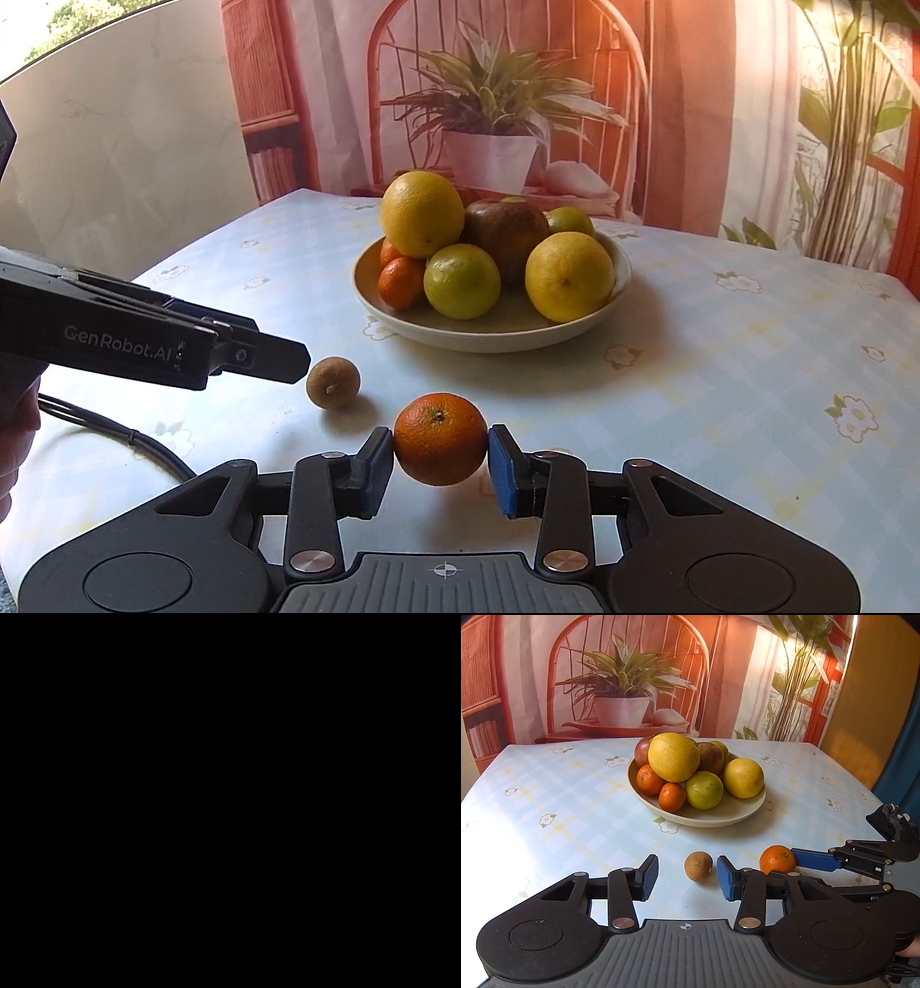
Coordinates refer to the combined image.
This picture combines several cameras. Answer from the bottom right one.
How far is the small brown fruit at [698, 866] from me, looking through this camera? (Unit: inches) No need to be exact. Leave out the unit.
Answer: 7
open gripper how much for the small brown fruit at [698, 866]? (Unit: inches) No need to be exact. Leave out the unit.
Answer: 1
